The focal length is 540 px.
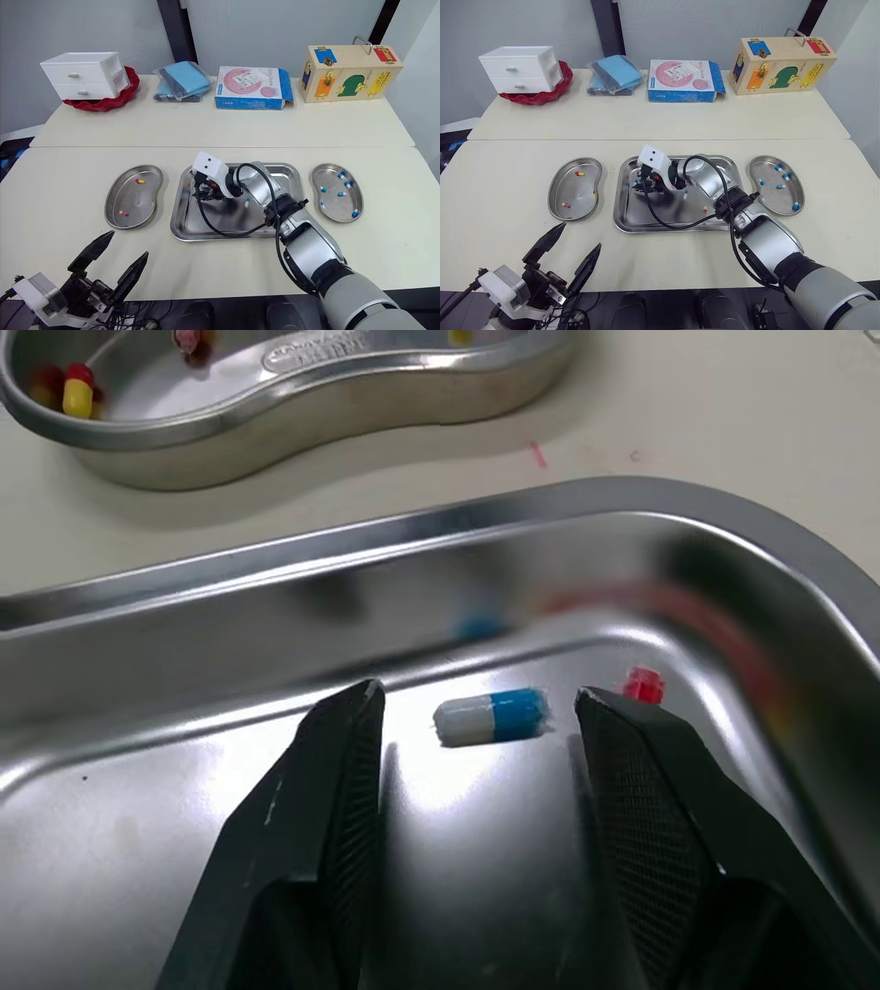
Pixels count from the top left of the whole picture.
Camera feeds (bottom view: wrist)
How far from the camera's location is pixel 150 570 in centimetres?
10.4

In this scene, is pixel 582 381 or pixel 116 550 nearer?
pixel 116 550

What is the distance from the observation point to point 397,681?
0.118 metres

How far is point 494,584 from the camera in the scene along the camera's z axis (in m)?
0.111

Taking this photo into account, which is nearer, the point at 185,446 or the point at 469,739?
the point at 469,739

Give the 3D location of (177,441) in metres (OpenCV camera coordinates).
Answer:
(-0.067, -0.057, 0.135)

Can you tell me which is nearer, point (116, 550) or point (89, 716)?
point (89, 716)

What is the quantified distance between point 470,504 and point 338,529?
0.089ft

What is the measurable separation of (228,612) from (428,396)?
0.084 meters

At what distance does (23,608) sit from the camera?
0.330 ft

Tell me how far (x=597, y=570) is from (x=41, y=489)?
6.46 inches

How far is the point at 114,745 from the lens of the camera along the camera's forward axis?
0.112m

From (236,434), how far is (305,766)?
0.099 metres

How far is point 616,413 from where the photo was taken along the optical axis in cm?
16.3

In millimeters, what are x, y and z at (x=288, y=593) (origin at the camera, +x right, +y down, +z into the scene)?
(-30, -14, 103)

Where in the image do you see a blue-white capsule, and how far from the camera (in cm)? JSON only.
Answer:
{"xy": [494, 715], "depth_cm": 10.9}

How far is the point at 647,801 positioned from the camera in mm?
72

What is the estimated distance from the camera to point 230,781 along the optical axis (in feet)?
0.362
